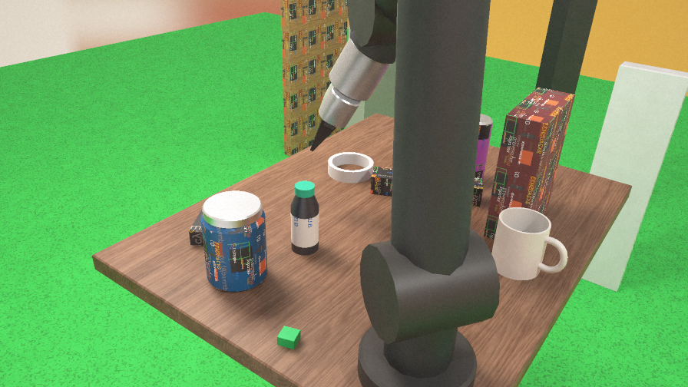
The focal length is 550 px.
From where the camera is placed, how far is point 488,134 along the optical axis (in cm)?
104.3

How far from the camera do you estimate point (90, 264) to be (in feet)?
7.47

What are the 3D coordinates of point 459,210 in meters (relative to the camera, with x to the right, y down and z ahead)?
(0.111, 0.016, 0.532)

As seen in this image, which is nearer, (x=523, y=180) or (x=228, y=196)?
(x=228, y=196)

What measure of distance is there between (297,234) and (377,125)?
56.7 centimetres

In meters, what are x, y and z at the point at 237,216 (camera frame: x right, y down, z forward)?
(-0.141, 0.031, 0.734)

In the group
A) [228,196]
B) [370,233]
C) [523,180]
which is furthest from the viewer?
[370,233]

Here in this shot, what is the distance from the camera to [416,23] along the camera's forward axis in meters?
0.47

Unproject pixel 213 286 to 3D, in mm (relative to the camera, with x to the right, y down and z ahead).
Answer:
(-188, 134, 797)

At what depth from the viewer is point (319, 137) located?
0.92m

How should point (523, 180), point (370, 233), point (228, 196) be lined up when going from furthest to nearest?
point (370, 233) > point (523, 180) > point (228, 196)

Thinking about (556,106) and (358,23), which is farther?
(556,106)

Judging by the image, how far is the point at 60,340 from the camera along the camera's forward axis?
74.90 inches

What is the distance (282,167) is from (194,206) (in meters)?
0.22

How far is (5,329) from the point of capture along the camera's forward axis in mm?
1939

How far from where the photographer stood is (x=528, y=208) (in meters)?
0.87

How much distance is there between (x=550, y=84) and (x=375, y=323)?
1674 mm

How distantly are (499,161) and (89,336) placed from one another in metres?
1.64

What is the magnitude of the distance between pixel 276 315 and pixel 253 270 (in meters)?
0.07

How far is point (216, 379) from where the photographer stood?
177.6 cm

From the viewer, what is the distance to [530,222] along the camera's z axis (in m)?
0.86

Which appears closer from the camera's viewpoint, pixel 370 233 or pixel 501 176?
pixel 501 176

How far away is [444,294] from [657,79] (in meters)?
1.69
